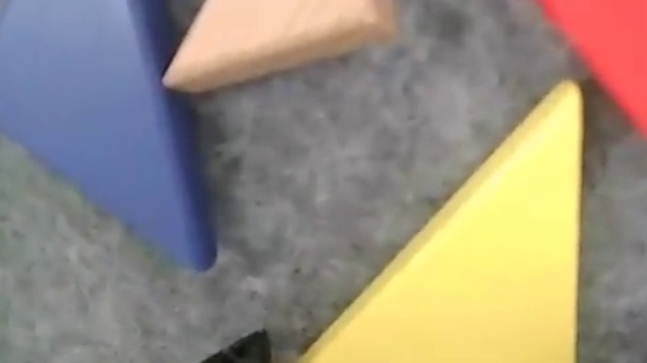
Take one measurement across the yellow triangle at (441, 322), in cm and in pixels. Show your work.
True size ≈ 4.0 cm
Edge pixels: (337, 319), (576, 327)
Apparent size = √((576 − 337)² + (327 − 319)²) = 239 px
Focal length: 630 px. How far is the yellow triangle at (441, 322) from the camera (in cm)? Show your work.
Distance from the camera = focal length × true size / apparent size = 630 × 4.0 / 239 = 10.5 cm
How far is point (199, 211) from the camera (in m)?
0.107
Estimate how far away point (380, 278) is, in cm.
11.2
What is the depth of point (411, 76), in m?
0.099
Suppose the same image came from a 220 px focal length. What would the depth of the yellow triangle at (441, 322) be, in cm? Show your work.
Distance from the camera = focal length × true size / apparent size = 220 × 4.0 / 239 = 3.7 cm
